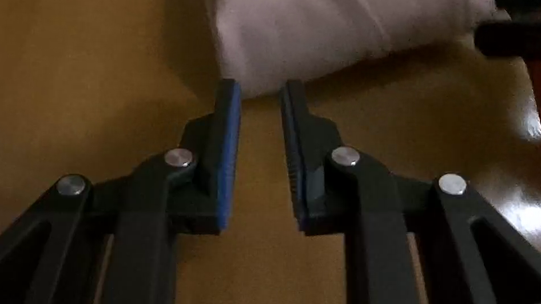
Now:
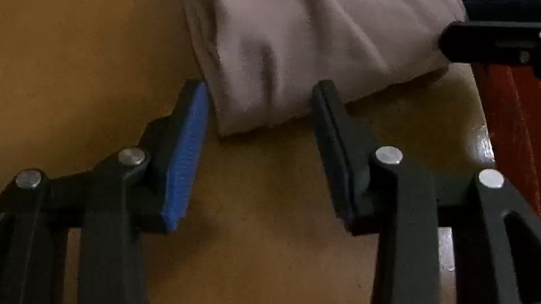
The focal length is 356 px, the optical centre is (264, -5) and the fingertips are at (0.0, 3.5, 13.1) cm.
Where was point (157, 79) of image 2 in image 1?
[198, 69]
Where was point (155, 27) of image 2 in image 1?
[194, 19]
